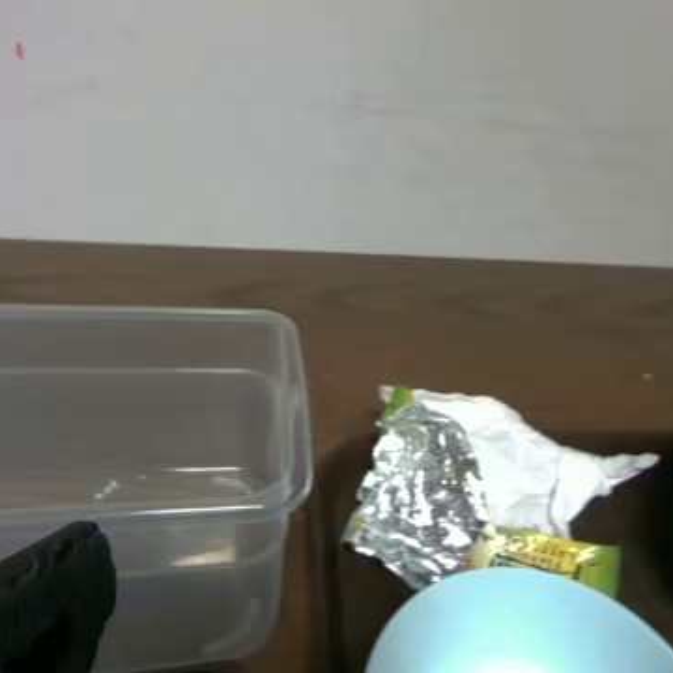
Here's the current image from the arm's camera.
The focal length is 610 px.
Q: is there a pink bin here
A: No
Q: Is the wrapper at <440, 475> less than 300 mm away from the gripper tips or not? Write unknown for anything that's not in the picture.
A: Yes
